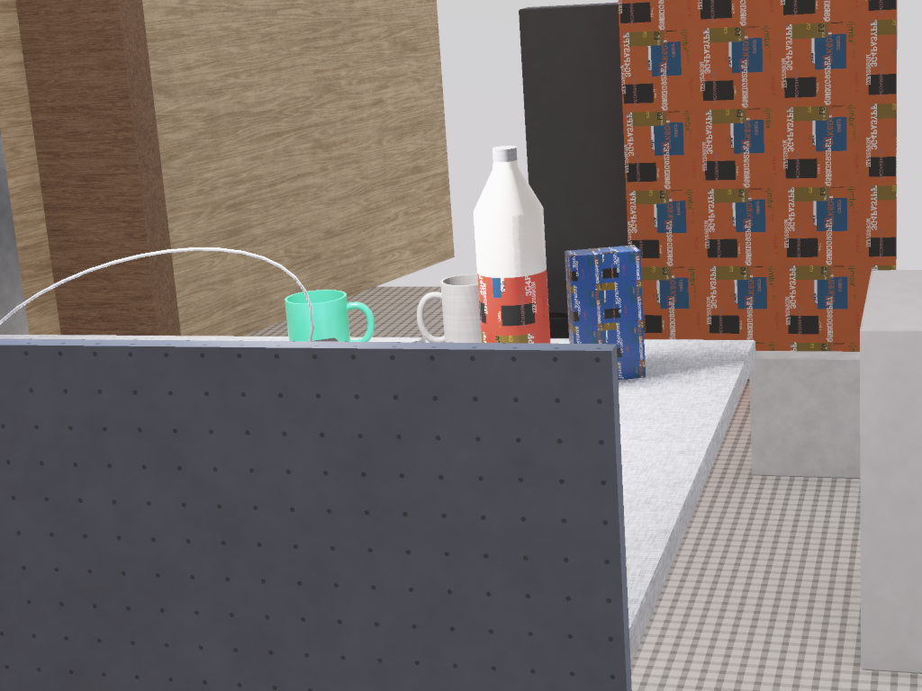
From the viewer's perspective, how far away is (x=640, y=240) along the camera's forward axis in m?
5.217

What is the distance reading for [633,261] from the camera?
200.5cm

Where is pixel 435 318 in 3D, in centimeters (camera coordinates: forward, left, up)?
(638.3, 10.4, 10.7)

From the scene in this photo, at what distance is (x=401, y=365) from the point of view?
1.227m

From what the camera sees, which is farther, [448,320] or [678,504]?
[448,320]

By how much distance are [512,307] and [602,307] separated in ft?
0.412

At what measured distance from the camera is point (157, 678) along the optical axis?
1.371 m

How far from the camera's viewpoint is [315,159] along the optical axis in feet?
21.712

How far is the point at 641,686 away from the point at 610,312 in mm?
1394

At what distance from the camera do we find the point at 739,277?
5.155 meters

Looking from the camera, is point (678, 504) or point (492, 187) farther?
point (492, 187)

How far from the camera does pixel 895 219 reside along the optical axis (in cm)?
496.7

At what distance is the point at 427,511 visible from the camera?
1.254 meters

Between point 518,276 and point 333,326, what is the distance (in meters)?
0.343

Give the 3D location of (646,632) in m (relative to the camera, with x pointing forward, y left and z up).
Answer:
(3.432, -0.404, -0.626)

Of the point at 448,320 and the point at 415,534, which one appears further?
the point at 448,320

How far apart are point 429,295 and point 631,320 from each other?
309mm
